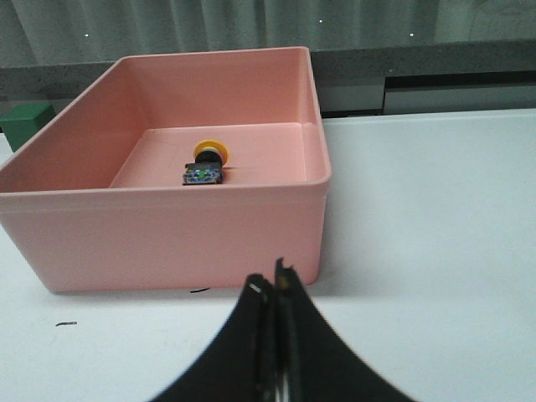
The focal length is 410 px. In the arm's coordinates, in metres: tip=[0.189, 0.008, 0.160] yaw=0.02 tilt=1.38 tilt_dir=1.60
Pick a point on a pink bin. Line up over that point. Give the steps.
Pink bin: pixel (99, 213)
Going straight down, the gripper lands: below the picture
Offset right in the picture ≈ -0.120 m
Offset up in the picture ≈ 0.147 m
Picture right, in the arm's axes = (cos(yaw), sin(yaw)) = (cos(0.02), sin(0.02)) = (1.000, 0.020)
Picture up, in the arm's axes = (-sin(yaw), cos(yaw)) = (-0.020, 1.000)
Move = offset right × picture right + offset up × picture up = -0.120 × (1.000, 0.020) + 0.147 × (-0.020, 1.000) = (-0.123, 0.145) m
Target = tip + move = (0.189, 0.008) + (-0.123, 0.145) = (0.066, 0.153) m
Length of the move = √((-0.123)² + 0.145²) = 0.190 m
Lined up to begin with (within 0.02 m)? 0.190 ≥ 0.02, so no
